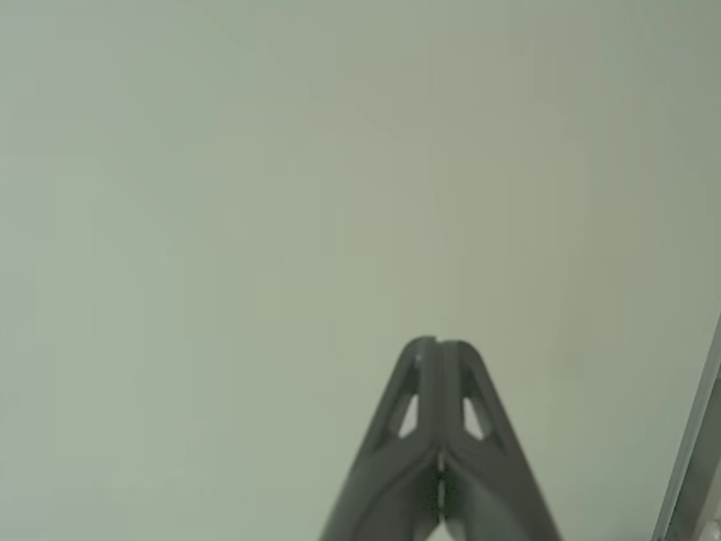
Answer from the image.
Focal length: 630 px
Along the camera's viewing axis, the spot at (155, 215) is 64.6 cm out.
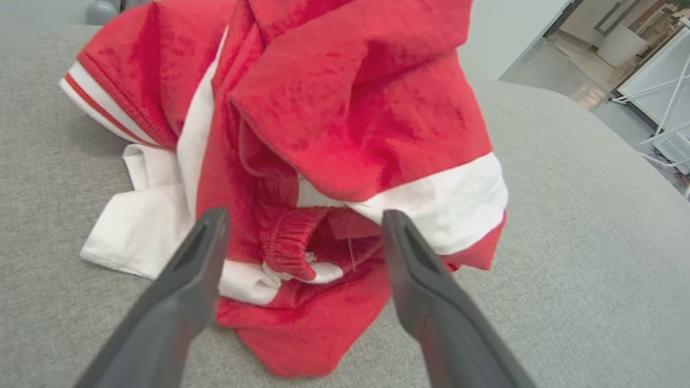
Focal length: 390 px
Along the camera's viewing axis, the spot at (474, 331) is 7.4 cm out.
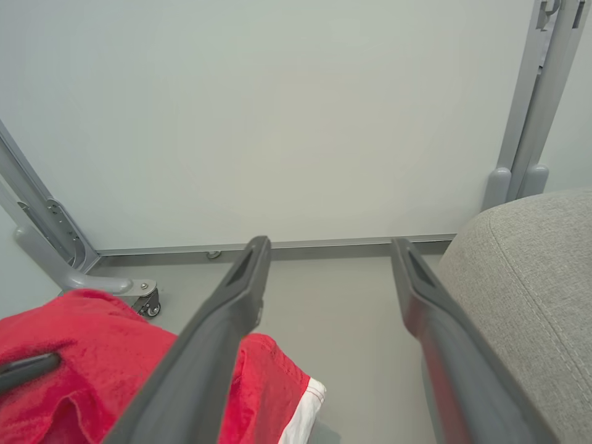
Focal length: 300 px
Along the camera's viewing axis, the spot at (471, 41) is 42.5 cm out.
